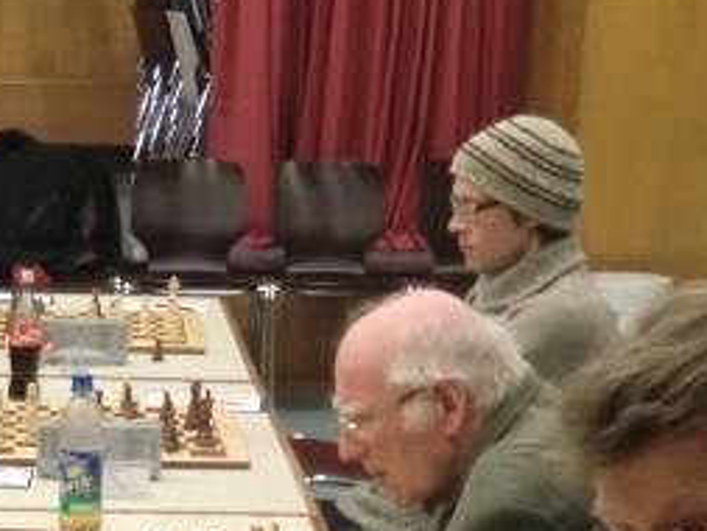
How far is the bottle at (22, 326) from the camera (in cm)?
463.1
